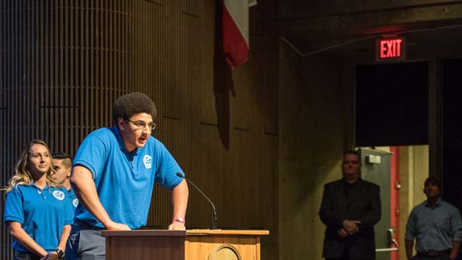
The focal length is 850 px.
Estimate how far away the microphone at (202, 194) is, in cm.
387.8
